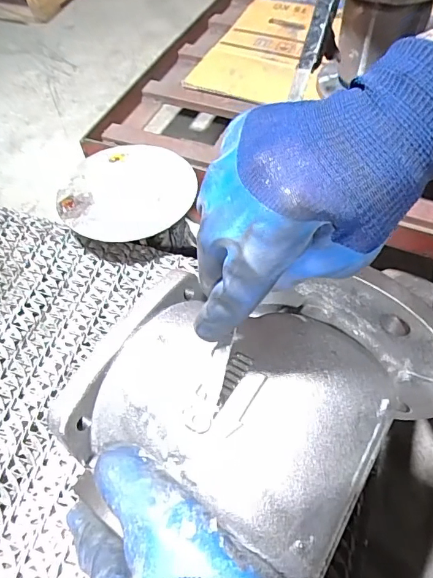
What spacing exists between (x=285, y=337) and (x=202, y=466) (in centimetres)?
9.3

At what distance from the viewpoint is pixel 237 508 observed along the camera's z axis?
0.731 ft

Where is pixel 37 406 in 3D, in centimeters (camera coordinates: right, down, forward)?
(-17.6, 11.5, 42.9)

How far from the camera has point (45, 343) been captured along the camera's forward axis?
0.466m

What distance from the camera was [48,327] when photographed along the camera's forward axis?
1.567ft

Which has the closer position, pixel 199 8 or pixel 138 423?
pixel 138 423

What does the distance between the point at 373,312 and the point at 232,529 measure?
0.491 ft

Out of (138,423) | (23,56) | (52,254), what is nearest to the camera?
(138,423)

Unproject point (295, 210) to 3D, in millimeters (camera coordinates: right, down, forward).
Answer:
(33, -33, 184)

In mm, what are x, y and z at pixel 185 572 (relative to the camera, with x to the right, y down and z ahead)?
(-11, 101, 157)

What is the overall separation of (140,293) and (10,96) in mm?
886

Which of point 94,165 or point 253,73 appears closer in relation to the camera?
point 94,165

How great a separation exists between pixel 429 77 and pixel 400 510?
1.660 feet

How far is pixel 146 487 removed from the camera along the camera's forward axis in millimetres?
186

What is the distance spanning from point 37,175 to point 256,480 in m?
0.847

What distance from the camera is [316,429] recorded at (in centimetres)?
24.6

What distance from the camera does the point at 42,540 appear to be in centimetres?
36.0

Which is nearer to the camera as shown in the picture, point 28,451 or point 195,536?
point 195,536

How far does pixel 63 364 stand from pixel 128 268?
0.132 m

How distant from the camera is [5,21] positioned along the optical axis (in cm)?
123.4

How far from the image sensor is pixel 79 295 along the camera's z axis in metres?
0.501

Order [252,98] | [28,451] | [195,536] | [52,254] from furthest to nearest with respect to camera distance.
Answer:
[252,98], [52,254], [28,451], [195,536]

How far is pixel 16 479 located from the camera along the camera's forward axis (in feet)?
1.277
